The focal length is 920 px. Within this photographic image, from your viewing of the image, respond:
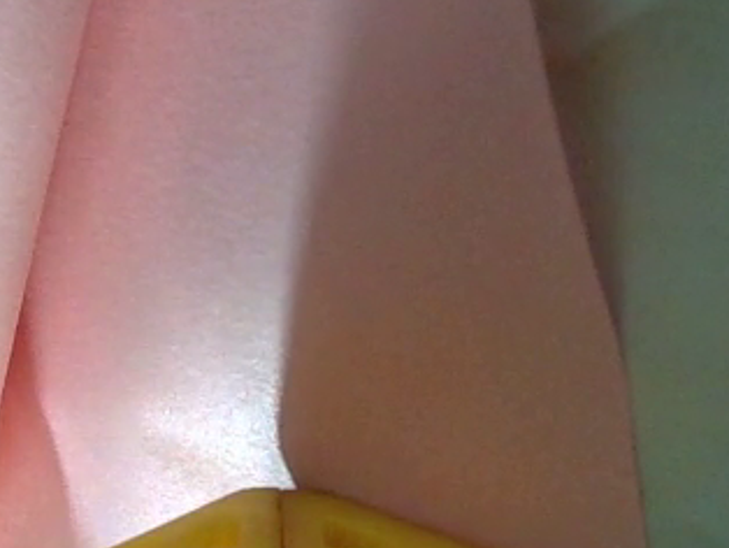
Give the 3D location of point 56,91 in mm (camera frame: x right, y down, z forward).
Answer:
(-26, -15, 73)

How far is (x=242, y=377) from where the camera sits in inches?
3.52

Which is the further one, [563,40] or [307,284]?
[307,284]

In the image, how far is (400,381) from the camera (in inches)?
3.04

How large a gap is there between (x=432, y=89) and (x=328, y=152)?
0.036 ft

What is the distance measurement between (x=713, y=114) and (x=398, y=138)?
0.021 m

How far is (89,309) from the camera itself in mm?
95

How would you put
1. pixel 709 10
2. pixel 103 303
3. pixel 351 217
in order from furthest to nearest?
pixel 103 303 → pixel 351 217 → pixel 709 10

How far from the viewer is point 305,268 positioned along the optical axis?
77 mm

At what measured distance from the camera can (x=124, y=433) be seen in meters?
0.106

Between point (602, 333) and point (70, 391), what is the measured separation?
0.066 metres

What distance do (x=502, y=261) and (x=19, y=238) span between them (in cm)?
4.6

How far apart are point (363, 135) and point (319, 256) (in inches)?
0.51

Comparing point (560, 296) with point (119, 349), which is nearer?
point (560, 296)

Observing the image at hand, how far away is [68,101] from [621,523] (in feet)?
0.183

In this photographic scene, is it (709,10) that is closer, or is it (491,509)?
(709,10)

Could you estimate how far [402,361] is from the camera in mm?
76

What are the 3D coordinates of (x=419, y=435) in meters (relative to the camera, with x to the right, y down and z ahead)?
(0.004, 0.013, 0.079)

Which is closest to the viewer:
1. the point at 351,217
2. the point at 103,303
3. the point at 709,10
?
the point at 709,10

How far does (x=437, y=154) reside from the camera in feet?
0.211

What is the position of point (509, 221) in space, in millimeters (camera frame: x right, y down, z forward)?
(10, -4, 64)

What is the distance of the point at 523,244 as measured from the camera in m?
0.064

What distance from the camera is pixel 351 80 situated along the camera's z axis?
65 millimetres
